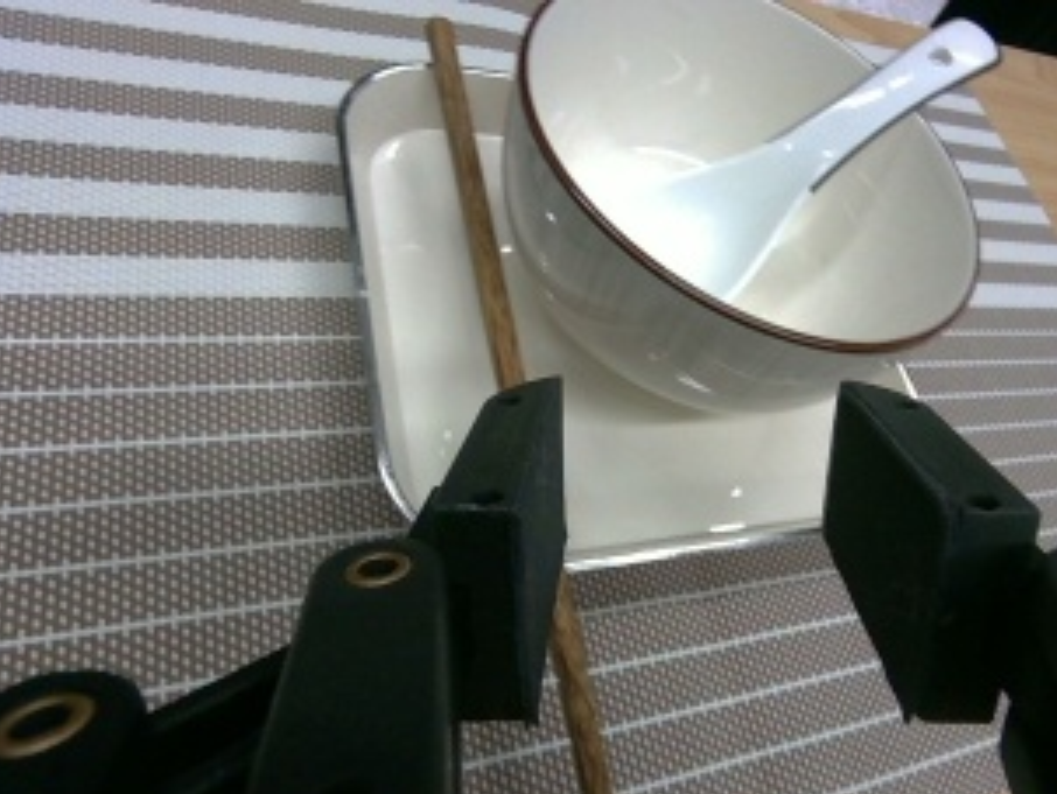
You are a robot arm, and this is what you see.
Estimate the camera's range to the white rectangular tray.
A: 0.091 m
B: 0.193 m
B
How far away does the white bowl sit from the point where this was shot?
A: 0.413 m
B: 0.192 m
B
